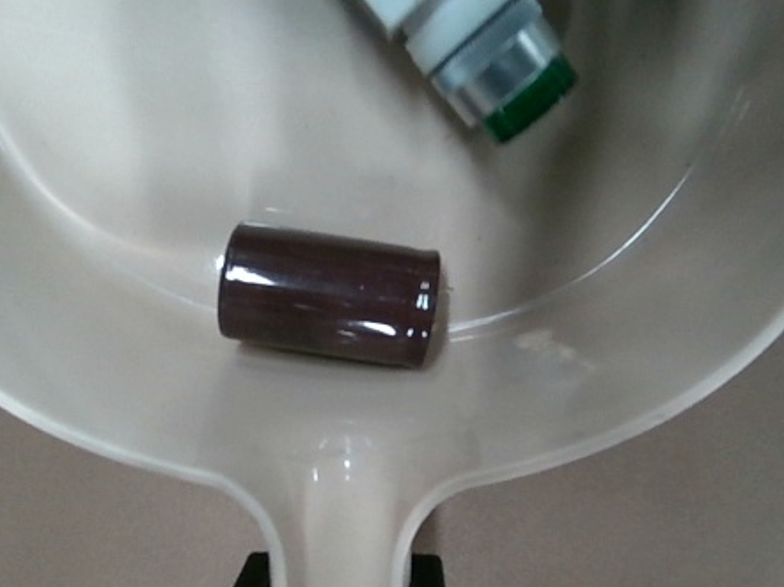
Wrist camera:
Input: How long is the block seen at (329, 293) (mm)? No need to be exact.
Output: 52 mm
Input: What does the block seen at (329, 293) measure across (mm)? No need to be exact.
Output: 30 mm
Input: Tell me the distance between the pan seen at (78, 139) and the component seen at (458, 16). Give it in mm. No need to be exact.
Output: 97 mm
